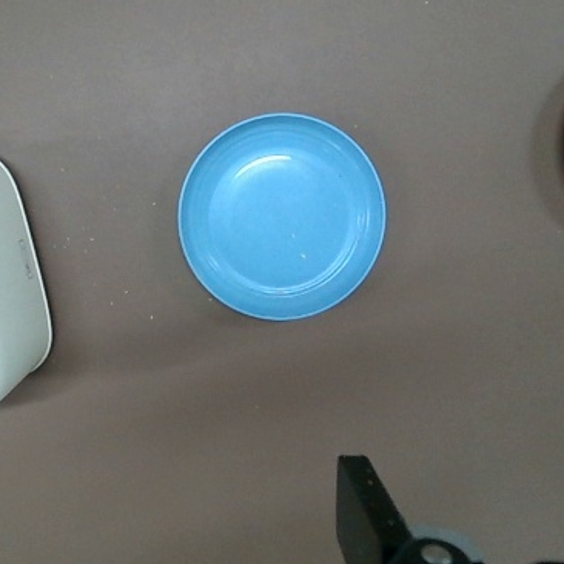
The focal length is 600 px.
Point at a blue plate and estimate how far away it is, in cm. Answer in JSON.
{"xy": [282, 213], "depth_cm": 58.9}
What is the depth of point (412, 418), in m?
0.62
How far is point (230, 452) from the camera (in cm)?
62.6
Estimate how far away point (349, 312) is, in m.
0.61
